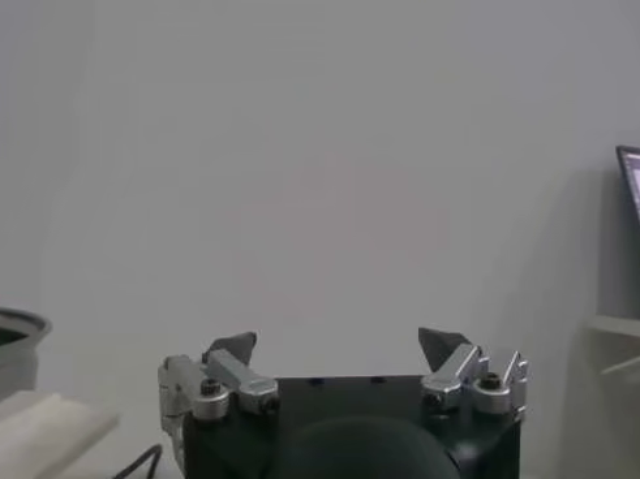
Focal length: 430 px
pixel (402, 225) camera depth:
22 inches.
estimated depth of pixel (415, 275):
22 inches.
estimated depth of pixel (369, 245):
22 inches.
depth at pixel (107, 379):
19 inches.
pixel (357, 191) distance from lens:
22 inches.
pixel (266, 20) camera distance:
21 inches.
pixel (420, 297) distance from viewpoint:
22 inches.
